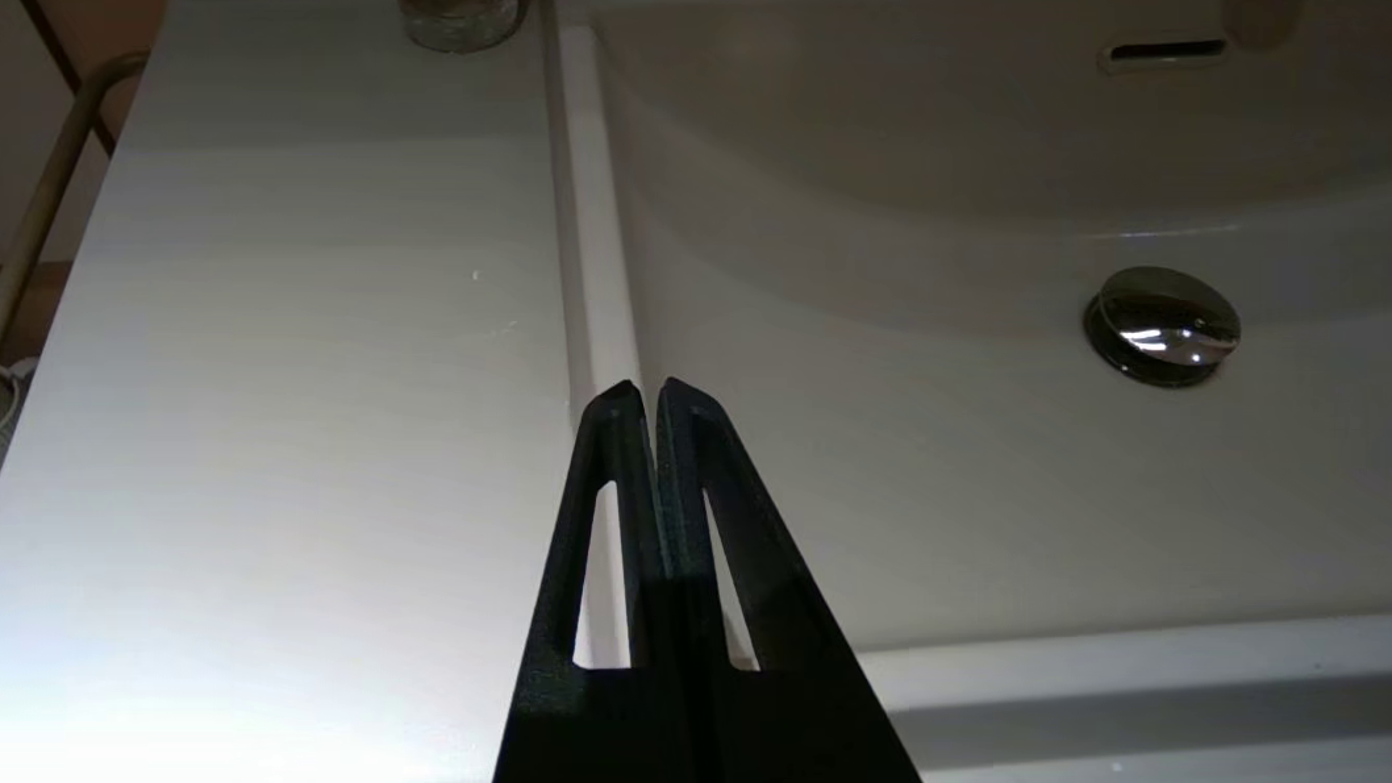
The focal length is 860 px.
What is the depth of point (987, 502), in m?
0.395
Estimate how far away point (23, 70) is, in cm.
60.2
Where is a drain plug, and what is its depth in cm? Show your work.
Location: (1159, 320)
Edges: (1105, 282), (1216, 369)
Size in the image = √((1216 − 1105)² + (369 − 282)²) = 141 px
True size ≈ 6.9 cm
Distance = focal length × true size / size in the image = 860 × 6.9 / 141 = 42.1 cm
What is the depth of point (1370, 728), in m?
0.268
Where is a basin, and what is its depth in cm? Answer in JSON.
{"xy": [884, 149], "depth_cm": 48.1}
